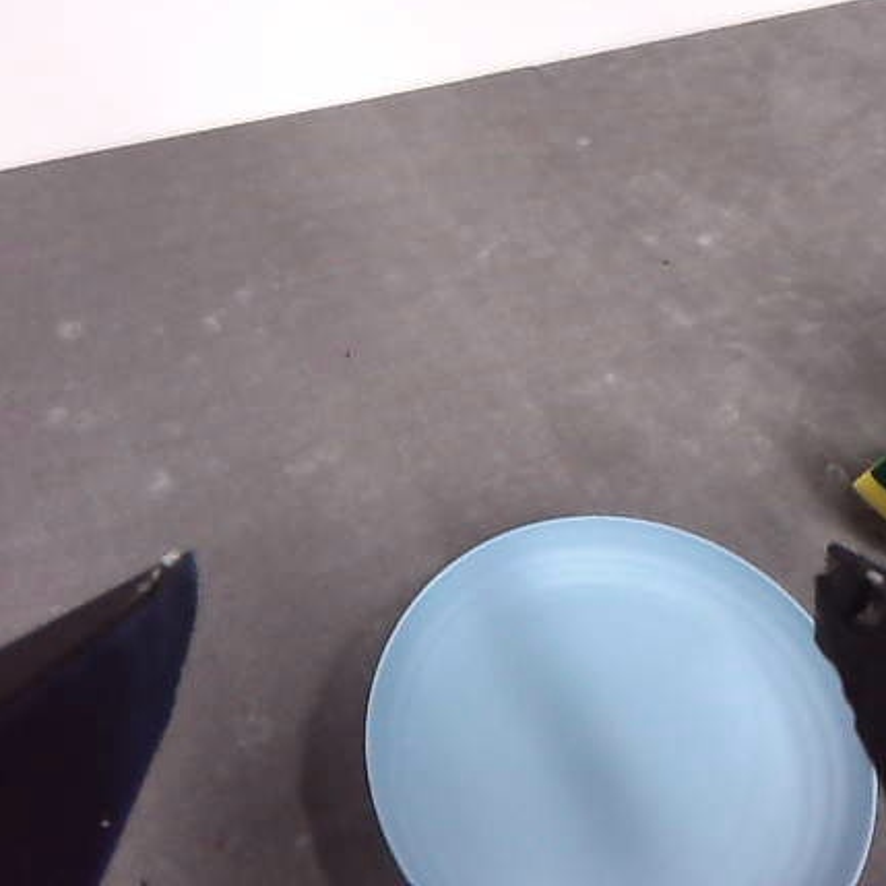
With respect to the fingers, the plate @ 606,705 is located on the right.
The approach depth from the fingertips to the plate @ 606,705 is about 216 millimetres.
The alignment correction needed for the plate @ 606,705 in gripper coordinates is 41 millimetres to the right and 196 millimetres down.
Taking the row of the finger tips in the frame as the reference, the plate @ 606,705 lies below it.
